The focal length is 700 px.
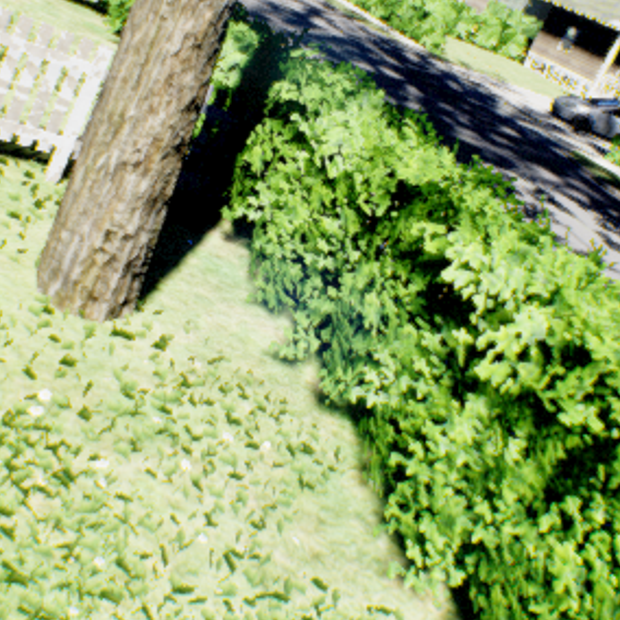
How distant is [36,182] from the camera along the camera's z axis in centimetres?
674

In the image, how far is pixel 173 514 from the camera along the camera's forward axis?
4.33 meters

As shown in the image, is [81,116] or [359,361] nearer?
[359,361]

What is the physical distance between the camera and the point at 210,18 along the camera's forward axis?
439 centimetres

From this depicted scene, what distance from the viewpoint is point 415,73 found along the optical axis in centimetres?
2312

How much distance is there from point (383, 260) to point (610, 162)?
19817 millimetres

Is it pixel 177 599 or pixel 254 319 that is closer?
pixel 177 599

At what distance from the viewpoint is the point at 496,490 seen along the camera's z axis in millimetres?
4223

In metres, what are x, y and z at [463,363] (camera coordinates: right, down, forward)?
(0.95, 0.29, 4.52)

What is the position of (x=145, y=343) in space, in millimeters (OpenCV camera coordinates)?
(-1273, 217, 5512)

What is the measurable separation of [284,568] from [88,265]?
8.07 ft

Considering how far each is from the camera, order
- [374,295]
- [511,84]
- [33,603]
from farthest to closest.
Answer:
[511,84] > [374,295] > [33,603]

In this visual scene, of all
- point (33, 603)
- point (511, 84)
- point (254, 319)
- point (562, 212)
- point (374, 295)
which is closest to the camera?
point (33, 603)

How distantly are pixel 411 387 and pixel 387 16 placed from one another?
107ft

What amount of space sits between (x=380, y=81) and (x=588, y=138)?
36.3 feet

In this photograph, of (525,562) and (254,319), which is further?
(254,319)

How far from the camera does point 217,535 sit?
4.41 metres

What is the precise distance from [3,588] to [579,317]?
313cm

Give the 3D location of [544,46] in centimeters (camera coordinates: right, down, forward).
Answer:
(1536, -1724, 4350)

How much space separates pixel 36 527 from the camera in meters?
3.88

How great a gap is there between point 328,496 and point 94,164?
2.81 meters

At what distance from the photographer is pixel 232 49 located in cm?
768

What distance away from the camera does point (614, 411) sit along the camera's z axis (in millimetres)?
3639
